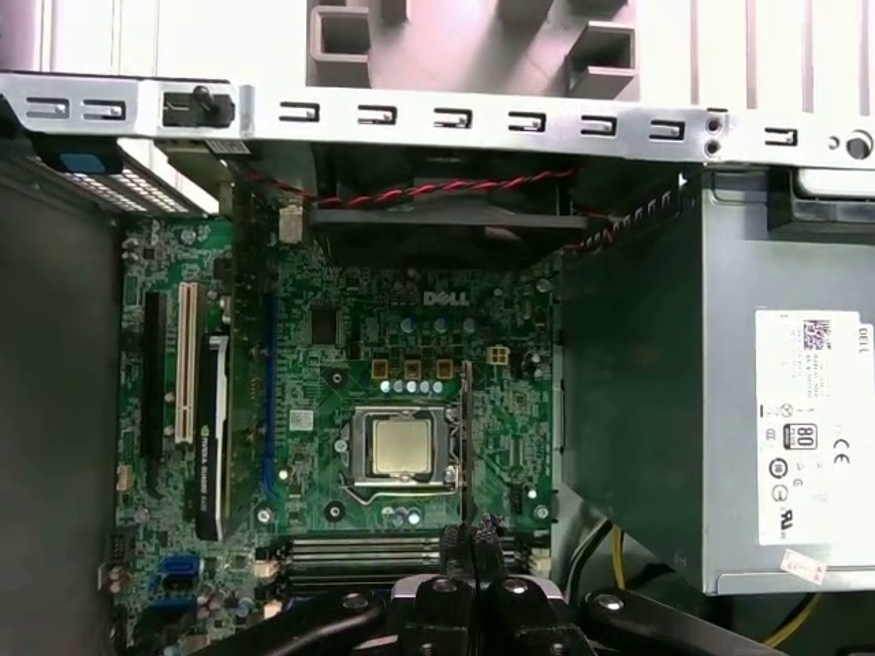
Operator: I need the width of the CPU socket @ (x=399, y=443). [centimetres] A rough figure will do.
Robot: Somewhere near 6 cm.
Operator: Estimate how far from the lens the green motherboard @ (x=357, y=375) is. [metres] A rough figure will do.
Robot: Around 0.31 m.
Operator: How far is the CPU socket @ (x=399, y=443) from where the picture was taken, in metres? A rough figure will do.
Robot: That's 0.30 m.
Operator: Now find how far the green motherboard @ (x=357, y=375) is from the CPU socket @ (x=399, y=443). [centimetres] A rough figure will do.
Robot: Straight line: 5 cm.
